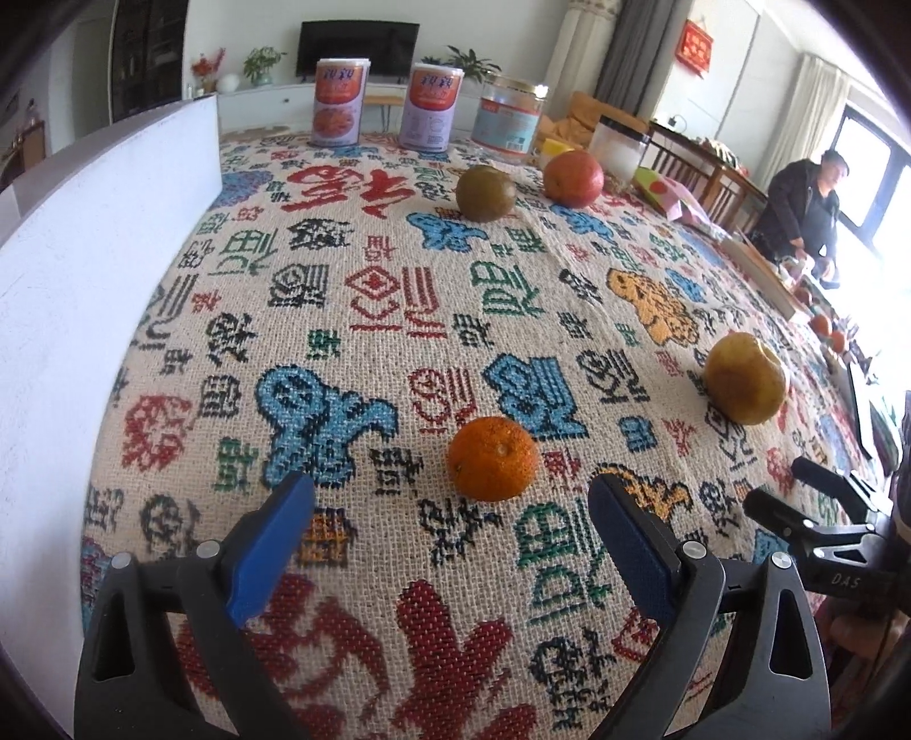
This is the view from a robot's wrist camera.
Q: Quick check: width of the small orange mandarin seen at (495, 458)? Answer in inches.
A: Approximately 1.3 inches.
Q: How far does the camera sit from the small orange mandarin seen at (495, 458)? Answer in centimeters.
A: 11.4 centimeters.
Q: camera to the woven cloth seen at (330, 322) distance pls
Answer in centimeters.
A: I'd say 16.7 centimeters.
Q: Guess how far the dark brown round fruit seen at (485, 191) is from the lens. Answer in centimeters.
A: Maybe 23.9 centimeters.
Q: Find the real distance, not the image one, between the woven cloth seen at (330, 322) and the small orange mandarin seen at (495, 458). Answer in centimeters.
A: About 10.6 centimeters apart.
